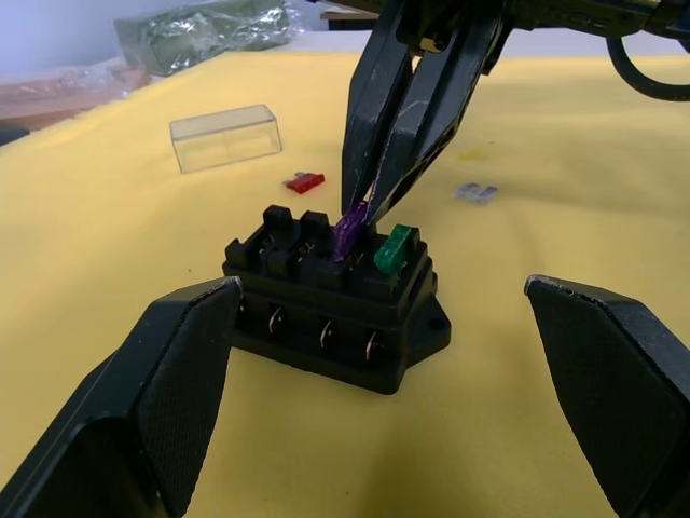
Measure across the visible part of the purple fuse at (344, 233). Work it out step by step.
Actual size ≈ 1.9 cm
Edge pixels: (333, 254), (363, 202)
Size in the image = √((363 - 333)² + (254 - 202)²) = 60 px
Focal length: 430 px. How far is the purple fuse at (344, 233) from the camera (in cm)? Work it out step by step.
Depth = focal length × actual size / size in the image = 430 × 1.9 / 60 = 13.6 cm
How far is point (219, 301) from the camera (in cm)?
8.7
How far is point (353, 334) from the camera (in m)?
0.127
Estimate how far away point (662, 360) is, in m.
0.062
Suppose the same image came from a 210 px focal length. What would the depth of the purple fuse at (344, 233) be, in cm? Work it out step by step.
Depth = focal length × actual size / size in the image = 210 × 1.9 / 60 = 6.7 cm
